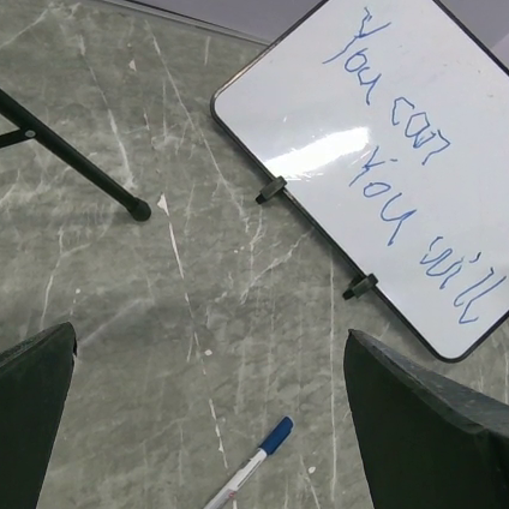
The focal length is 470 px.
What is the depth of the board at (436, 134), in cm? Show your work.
Actual size ~ 29.0 cm
Endpoints: (329, 236), (505, 69)
Size in the image = sqrt((505 - 329)**2 + (236 - 69)**2) = 243 px
Depth = focal length * actual size / size in the image = 470 * 29.0 / 243 = 56.1 cm
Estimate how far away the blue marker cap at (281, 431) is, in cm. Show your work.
Actual size ~ 3.7 cm
Endpoints: (264, 451), (291, 420)
Size in the image = sqrt((291 - 264)**2 + (451 - 420)**2) = 41 px
Depth = focal length * actual size / size in the image = 470 * 3.7 / 41 = 42.4 cm
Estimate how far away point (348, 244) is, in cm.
53.4
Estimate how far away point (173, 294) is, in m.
0.44
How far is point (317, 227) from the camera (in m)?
0.54
